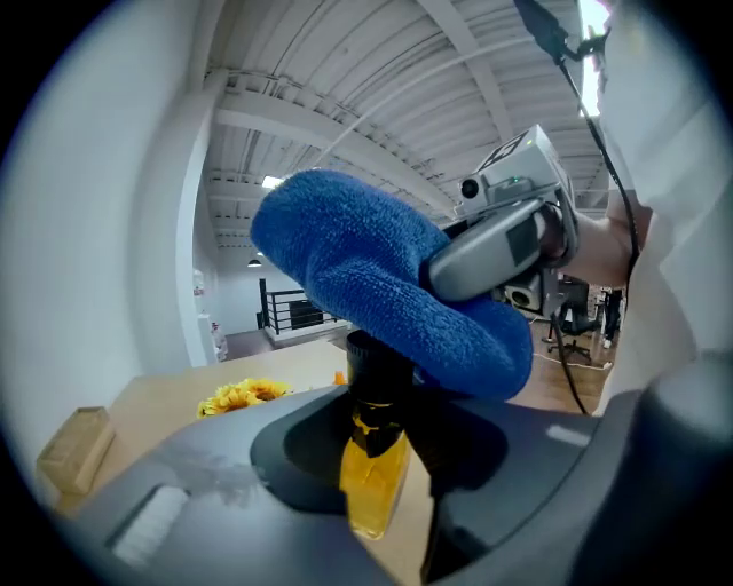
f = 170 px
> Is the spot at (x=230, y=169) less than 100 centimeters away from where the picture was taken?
no
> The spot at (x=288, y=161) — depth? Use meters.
roughly 2.072 meters
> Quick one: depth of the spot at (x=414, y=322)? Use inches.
roughly 3.0 inches
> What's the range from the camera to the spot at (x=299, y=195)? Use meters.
roughly 0.081 meters
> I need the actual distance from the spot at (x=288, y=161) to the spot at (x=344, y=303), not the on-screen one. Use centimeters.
roughly 308.2 centimeters
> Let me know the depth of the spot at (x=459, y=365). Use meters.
roughly 0.074 meters
